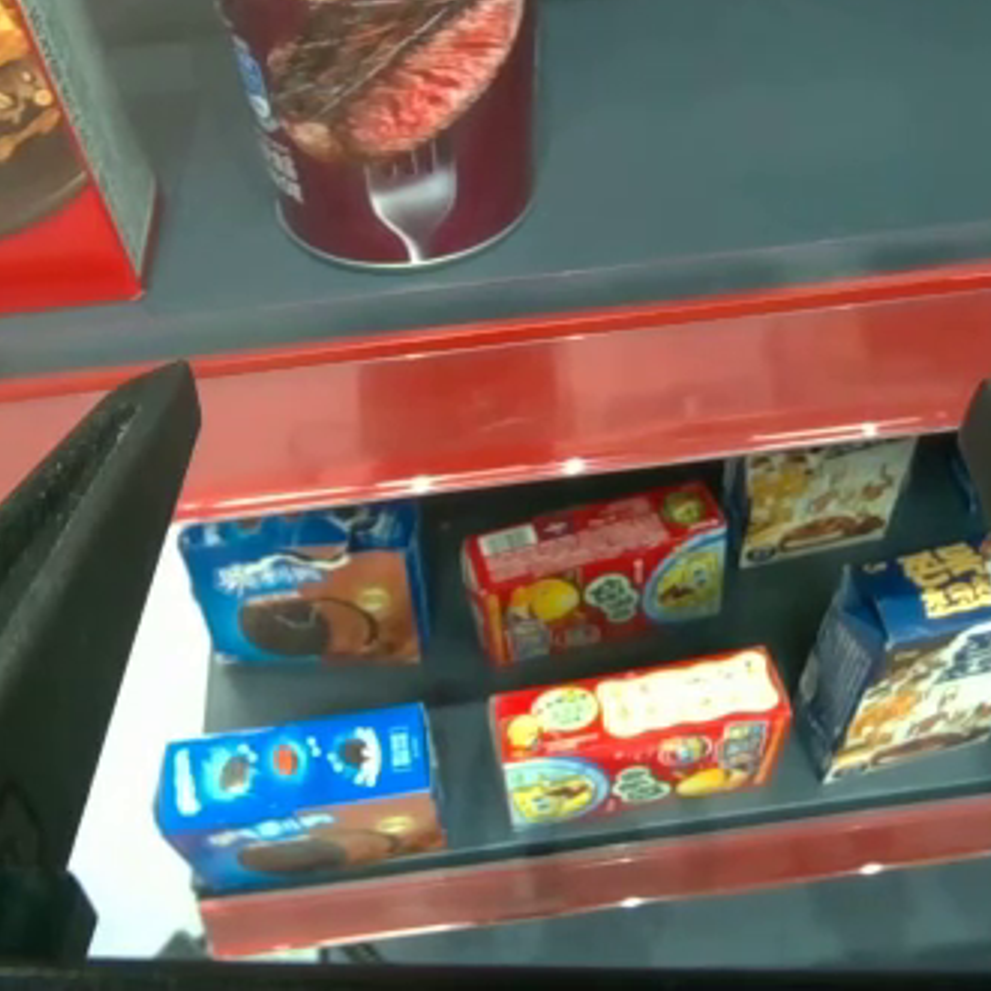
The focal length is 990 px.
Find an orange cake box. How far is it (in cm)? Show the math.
Pixel: (617, 740)
Opposite edges: (501, 764), (788, 711)
Size in the image = sqrt((788 - 501)^2 + (764 - 711)^2) = 292 px
Physical size ≈ 13.2 cm
Depth = focal length * physical size / size in the image = 990 * 13.2 / 292 = 44.8 cm
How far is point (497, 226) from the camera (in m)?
0.214
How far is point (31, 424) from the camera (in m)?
0.201
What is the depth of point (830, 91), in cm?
25.2
